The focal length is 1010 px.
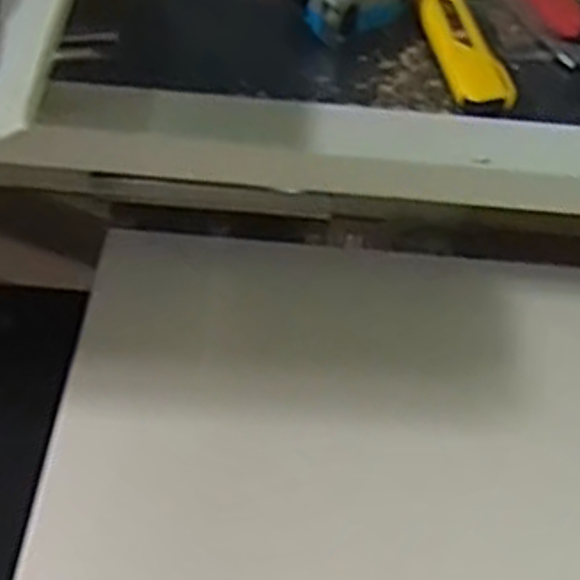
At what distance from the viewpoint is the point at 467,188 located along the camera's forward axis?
1.821 ft

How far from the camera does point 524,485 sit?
578mm

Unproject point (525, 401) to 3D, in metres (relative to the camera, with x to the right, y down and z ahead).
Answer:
(0.140, 0.066, 0.593)

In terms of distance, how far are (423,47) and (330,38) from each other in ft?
0.183

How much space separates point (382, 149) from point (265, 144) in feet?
0.225

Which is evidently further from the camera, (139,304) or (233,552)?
(139,304)

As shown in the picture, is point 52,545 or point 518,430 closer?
point 52,545

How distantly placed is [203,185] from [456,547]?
0.256 metres

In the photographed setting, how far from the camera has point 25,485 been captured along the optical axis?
1.810ft

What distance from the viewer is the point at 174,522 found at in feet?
1.839

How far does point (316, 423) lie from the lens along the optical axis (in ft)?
1.946

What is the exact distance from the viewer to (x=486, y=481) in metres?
0.580

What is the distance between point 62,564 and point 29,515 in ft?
0.106

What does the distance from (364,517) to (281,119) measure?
23.2 cm

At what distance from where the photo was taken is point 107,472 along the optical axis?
1.836ft

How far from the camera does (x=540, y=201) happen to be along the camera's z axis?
56.1cm

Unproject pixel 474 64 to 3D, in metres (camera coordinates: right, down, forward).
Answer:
(0.105, -0.128, 0.577)

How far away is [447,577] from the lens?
56.6 cm

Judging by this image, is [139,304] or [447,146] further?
[139,304]

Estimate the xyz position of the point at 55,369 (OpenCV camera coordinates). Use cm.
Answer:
(-13.9, 4.8, 60.1)

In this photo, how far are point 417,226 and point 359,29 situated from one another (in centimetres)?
37.8
